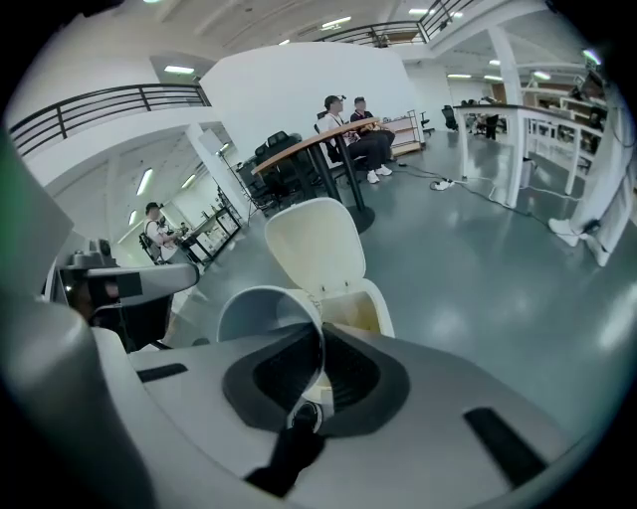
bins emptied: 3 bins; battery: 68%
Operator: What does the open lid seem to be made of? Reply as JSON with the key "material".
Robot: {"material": "plastic"}
Operator: how far is it the tall table at (311, 142) to the spot at (429, 225)
Robot: Approx. 92.9 cm
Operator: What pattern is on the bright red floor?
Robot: The floor is grey-green, not red, and plain.
Operator: How far is the cream trash bin at (360, 309) from me, looking through this camera?
Robot: Approx. 45.2 cm
Operator: What's the z-distance of the tall table at (311, 142) from the camera?
Robot: Approx. 59.4 cm
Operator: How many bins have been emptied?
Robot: 3 bins
Operator: In this picture, how far from the camera is the spot at (429, 225)?
Robot: Approx. 91.5 cm
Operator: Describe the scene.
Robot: A fisheye view shows a large, bright indoor workspace with a glossy grey-green floor and upper walkways with dark railings. A pale container with an open lid and a bucket-like container are in the foreground. Several people are seated in the background near tables and chairs.
